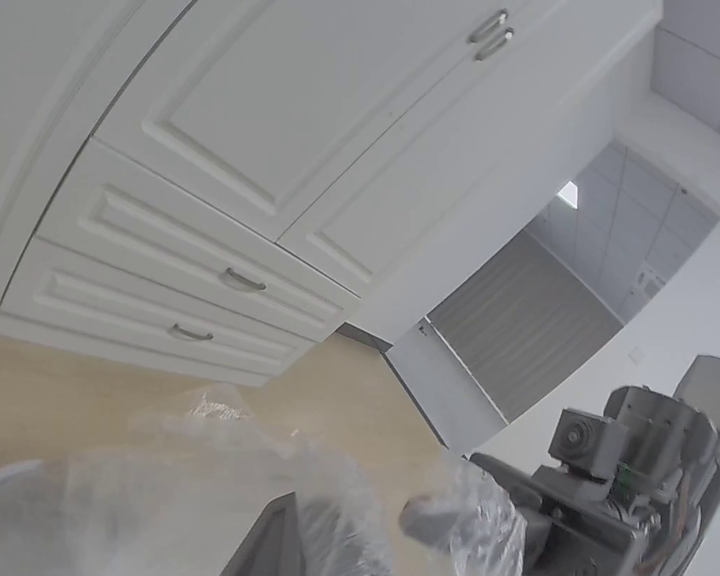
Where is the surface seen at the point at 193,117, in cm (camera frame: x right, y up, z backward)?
(-23.2, 25.1, -47.0)

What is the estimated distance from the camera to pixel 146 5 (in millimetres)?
333

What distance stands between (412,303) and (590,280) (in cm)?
499.7

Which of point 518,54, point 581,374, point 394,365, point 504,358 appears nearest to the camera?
point 518,54

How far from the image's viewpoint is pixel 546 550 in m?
0.139

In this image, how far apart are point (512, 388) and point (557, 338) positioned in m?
1.158

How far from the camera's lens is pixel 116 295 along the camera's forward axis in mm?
590

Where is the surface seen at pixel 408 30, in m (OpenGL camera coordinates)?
(0.092, 0.430, -0.549)

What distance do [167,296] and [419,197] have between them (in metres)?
0.604

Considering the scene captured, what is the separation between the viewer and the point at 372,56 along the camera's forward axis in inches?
21.78

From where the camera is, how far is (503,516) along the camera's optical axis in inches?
4.98

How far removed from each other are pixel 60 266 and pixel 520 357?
22.089 feet

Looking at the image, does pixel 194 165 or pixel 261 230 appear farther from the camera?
pixel 261 230

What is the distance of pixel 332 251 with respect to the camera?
84.0cm

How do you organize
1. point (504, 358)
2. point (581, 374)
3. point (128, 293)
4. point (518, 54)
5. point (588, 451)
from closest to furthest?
point (588, 451)
point (128, 293)
point (518, 54)
point (581, 374)
point (504, 358)

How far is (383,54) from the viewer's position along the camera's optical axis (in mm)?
560

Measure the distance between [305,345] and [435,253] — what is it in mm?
1308

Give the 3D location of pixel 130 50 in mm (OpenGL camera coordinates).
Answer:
(-273, 306, -358)

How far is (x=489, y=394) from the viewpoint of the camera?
6.217 meters

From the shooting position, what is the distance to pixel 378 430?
1.661 meters

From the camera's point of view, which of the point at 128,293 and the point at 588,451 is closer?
the point at 588,451

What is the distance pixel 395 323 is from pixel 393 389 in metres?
0.462

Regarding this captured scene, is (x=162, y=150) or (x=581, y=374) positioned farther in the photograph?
(x=581, y=374)
